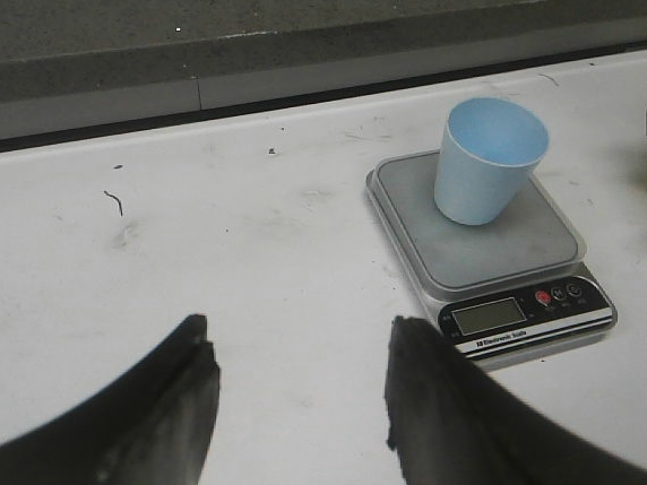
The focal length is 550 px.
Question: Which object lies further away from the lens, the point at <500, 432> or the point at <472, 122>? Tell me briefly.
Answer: The point at <472, 122>, by depth.

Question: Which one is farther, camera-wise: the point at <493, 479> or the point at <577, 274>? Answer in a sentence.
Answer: The point at <577, 274> is the more distant one.

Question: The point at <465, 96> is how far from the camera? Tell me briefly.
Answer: Looks like 62.6 cm.

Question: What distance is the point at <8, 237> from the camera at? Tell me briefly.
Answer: Estimated at 45.9 cm.

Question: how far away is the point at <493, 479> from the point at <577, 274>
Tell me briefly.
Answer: Just about 42.8 cm.

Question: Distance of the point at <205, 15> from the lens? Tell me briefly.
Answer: Estimated at 51.2 cm.

